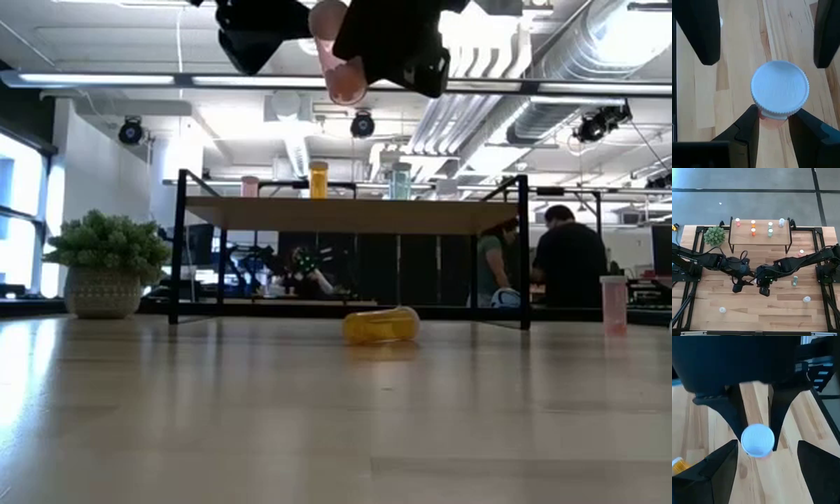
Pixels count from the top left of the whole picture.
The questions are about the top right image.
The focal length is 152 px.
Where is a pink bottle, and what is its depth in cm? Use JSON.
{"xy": [778, 89], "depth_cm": 6.9}
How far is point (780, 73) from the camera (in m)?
0.072
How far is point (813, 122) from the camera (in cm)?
7.6
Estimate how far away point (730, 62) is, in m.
0.315
